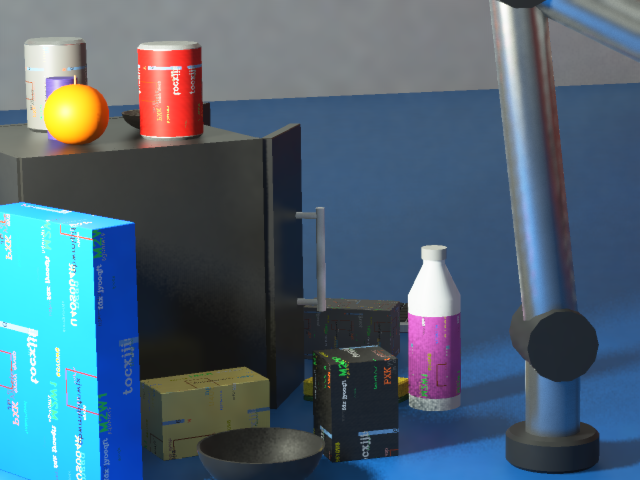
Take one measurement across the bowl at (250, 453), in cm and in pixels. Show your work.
Real size ≈ 12.7 cm
Edge pixels: (198, 453), (322, 453)
Size in the image = 322 − 198 = 124 px
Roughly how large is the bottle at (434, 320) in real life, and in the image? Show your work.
Real size ≈ 19.7 cm
Edge pixels: (434, 245), (434, 410)
Size in the image = 410 − 245 = 165 px
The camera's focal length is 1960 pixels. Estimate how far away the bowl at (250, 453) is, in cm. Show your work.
Distance = focal length × real size ÷ size in the image = 1960 × 12.7 ÷ 124 = 200.7 cm
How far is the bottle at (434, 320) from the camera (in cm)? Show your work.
Distance = focal length × real size ÷ size in the image = 1960 × 19.7 ÷ 165 = 234.0 cm
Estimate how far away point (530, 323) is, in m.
2.07
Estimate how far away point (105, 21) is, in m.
5.51
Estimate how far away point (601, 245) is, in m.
3.36
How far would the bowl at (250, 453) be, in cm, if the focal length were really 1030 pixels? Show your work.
Distance = focal length × real size ÷ size in the image = 1030 × 12.7 ÷ 124 = 105.5 cm
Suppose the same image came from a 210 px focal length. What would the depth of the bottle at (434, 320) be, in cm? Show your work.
Distance = focal length × real size ÷ size in the image = 210 × 19.7 ÷ 165 = 25.1 cm
